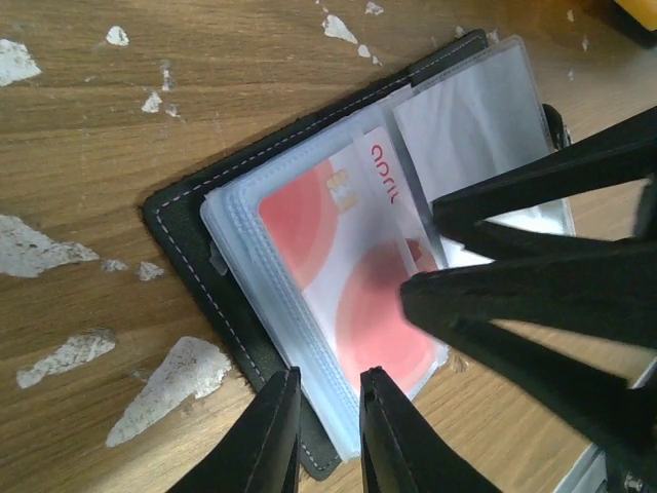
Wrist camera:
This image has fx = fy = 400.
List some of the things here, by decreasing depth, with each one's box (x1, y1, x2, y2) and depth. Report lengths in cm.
white and red card: [259, 127, 447, 394]; 12.0 cm
black leather wallet: [143, 30, 488, 480]; 10.0 cm

